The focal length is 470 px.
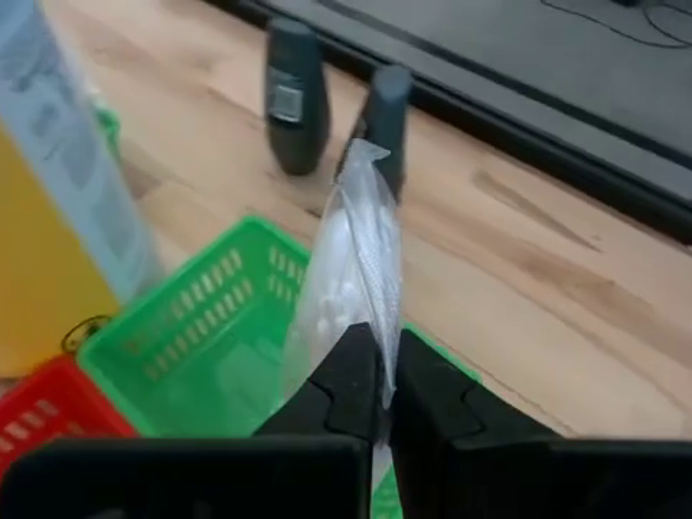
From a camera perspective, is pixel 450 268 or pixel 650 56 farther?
pixel 650 56

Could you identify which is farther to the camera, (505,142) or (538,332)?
(505,142)

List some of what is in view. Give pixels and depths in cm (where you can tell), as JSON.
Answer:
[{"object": "green tray", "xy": [209, 339], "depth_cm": 26.8}, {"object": "clear-wrapped white packet", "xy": [356, 274]}]

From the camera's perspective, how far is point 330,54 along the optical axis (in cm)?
43.2

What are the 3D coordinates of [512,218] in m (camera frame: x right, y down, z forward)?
(0.120, -0.030, 0.339)

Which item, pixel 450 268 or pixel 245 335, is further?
pixel 450 268

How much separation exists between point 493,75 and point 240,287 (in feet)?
6.643

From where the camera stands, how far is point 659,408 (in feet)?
0.870

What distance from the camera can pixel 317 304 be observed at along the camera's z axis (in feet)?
0.392

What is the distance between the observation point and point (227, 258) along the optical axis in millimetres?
252

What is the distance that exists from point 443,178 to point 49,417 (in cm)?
29.1

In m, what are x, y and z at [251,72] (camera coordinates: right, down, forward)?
(-0.087, -0.171, 0.424)

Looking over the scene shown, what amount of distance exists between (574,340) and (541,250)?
0.223 ft

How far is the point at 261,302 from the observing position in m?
0.285

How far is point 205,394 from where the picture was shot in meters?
0.253

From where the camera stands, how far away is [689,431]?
0.259 metres

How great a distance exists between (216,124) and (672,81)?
2.292m

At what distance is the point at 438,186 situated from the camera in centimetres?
35.3
